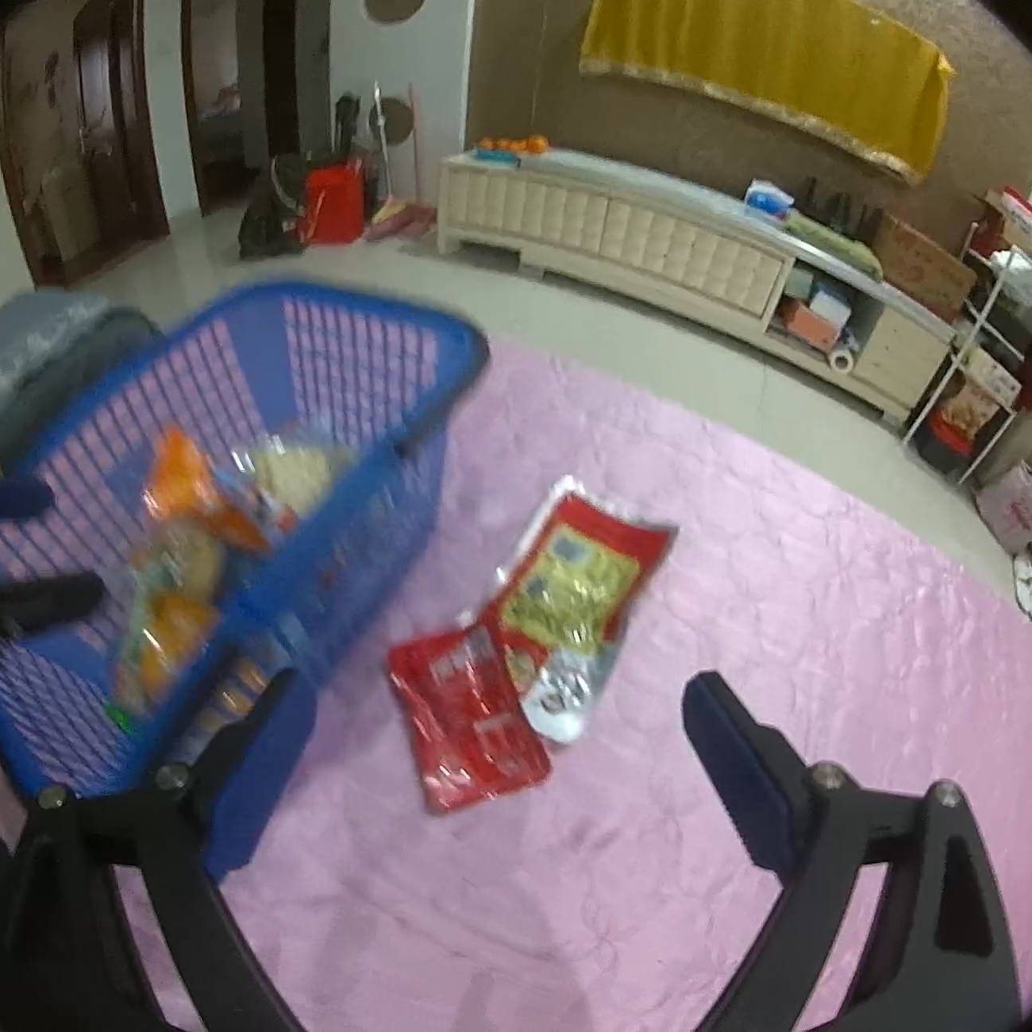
the smaller red snack packet at (x=476, y=747) real width ... 6 centimetres
